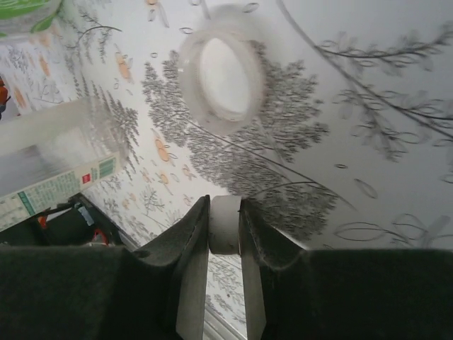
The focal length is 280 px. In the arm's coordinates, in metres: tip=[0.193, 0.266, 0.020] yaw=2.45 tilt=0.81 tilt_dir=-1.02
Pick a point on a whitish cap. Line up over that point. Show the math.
Whitish cap: pixel (225, 227)
Where the gripper would land: (224, 204)
Offset right in the image ~ 0.011 m
Offset up in the image ~ 0.000 m
Image right, in the arm's axes = (cos(yaw), sin(yaw)) = (cos(2.45), sin(2.45)) = (-0.770, 0.638)
Image up, in the arm's axes = (-sin(yaw), cos(yaw)) = (-0.638, -0.770)
Move = offset right * image right + offset up * image up = 0.011 * (-0.770, 0.638) + 0.000 * (-0.638, -0.770) = (-0.008, 0.007) m
Target = tip + move = (0.193, 0.266) + (-0.008, 0.007) = (0.185, 0.273) m
Distance to move = sqrt((-0.008)**2 + 0.007**2) = 0.011 m
Lined up already (within 0.02 m)? 0.011 < 0.02, so yes
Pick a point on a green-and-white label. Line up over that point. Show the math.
Green-and-white label: pixel (54, 180)
Where the gripper would land: (224, 204)
Offset right in the image ~ -0.115 m
Offset up in the image ~ -0.018 m (measured parallel to the ground, though from here the point appears above the landing spot)
Image right, in the arm's axes = (cos(yaw), sin(yaw)) = (cos(2.45), sin(2.45)) = (-0.770, 0.638)
Image up, in the arm's axes = (-sin(yaw), cos(yaw)) = (-0.638, -0.770)
Move = offset right * image right + offset up * image up = -0.115 * (-0.770, 0.638) + (-0.018) * (-0.638, -0.770) = (0.100, -0.060) m
Target = tip + move = (0.193, 0.266) + (0.100, -0.060) = (0.293, 0.206) m
Distance to move = sqrt(0.100**2 + (-0.060)**2) = 0.117 m
Lined up already (within 0.02 m)? 0.117 >= 0.02, so no
